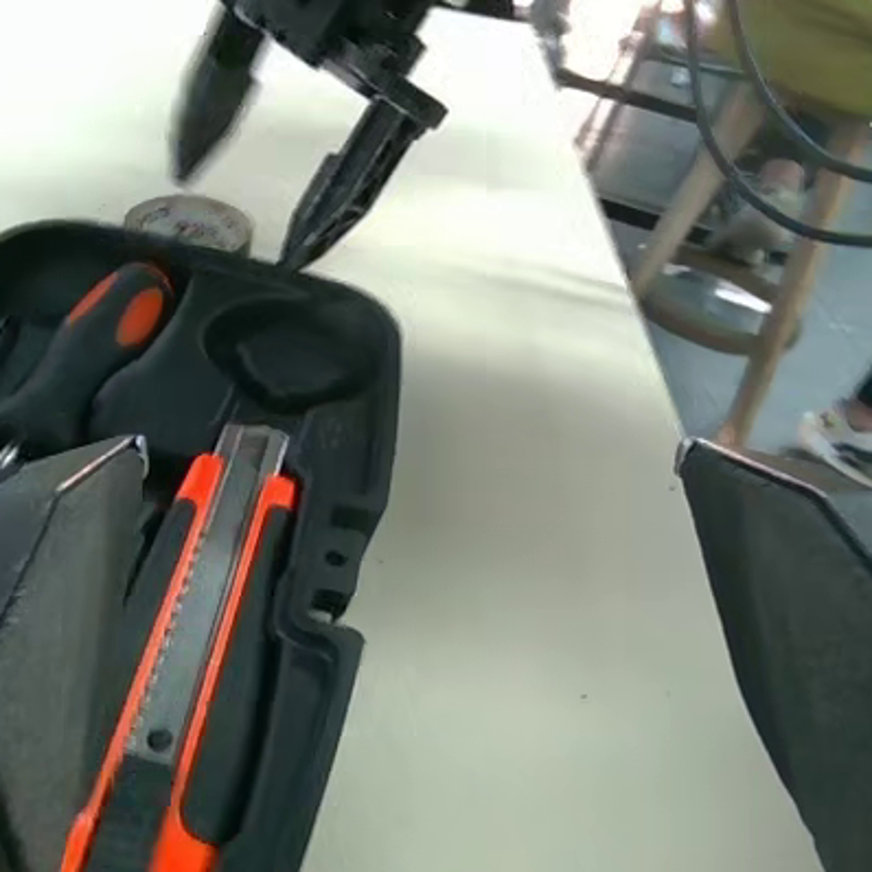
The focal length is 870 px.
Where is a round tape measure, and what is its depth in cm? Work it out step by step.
Pixel: (187, 218)
Edge pixels: (140, 206), (250, 234)
Apparent size = √((250 - 140)² + (234 - 206)²) = 114 px
Actual size ≈ 4.0 cm
Depth = focal length × actual size / apparent size = 870 × 4.0 / 114 = 30.5 cm
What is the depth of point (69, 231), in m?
0.285
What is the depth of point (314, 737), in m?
0.179
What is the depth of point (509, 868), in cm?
17.2
